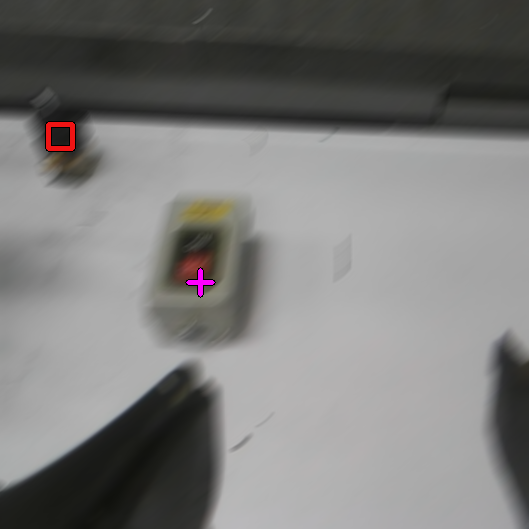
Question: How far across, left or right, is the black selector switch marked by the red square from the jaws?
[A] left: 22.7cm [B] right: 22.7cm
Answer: [A] left: 22.7cm

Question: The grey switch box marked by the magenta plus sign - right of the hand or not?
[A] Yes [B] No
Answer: [B] No

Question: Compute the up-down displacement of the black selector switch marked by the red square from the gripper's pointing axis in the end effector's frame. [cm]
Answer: up: 0.4cm

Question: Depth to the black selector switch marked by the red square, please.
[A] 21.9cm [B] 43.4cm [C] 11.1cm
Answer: [B] 43.4cm

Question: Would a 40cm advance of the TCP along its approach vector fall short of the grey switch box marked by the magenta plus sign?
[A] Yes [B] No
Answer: [B] No

